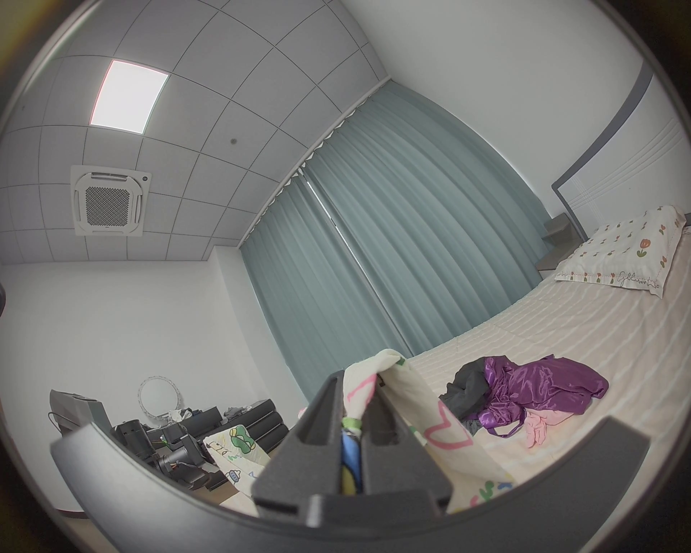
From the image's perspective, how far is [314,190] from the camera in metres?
2.085

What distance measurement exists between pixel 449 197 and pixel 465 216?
213 millimetres

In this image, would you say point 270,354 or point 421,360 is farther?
point 270,354

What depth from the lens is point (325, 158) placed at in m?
2.004

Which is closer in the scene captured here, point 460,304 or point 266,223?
point 460,304

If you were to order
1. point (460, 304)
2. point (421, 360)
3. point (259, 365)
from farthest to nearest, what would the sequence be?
point (259, 365) > point (460, 304) > point (421, 360)

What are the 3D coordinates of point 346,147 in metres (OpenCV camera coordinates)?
(0.021, -1.473, 1.852)

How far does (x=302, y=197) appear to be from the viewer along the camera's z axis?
2.189 metres

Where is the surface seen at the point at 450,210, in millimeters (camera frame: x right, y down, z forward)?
(881, -555, 1385)

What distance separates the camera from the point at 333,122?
6.104 feet

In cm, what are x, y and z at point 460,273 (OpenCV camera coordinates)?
(94.0, -3.3, 137.3)

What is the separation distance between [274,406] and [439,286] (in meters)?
2.319

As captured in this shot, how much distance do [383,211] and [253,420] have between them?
265.4 cm

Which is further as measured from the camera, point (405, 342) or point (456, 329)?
point (405, 342)

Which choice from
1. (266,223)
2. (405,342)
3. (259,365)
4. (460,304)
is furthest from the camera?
(266,223)

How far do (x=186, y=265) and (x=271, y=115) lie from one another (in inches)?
99.24

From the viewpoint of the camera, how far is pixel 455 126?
1264 millimetres

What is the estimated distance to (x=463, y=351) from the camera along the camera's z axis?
0.881m

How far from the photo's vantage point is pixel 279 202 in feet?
7.924

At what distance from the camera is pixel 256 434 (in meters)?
1.566

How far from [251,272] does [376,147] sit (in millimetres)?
2480

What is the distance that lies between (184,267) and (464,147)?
3.903 metres

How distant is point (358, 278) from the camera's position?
5.991ft
